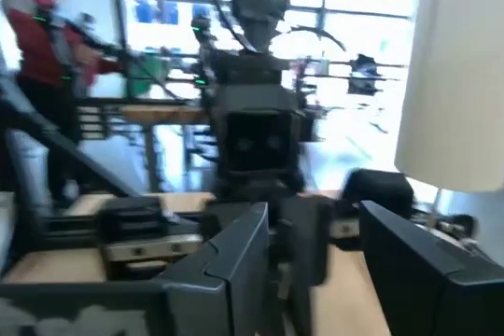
Is the big white cylinder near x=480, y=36 higher or lower than the gripper's aim point in the wrist camera, and by what distance? Round it. Spell it out.
Seven centimetres up.
left or right to line up w/ the big white cylinder?
Right.
How much reach is still needed along the approach axis to get level with the big white cylinder? Round it. Spell it out.
Twenty-six centimetres.
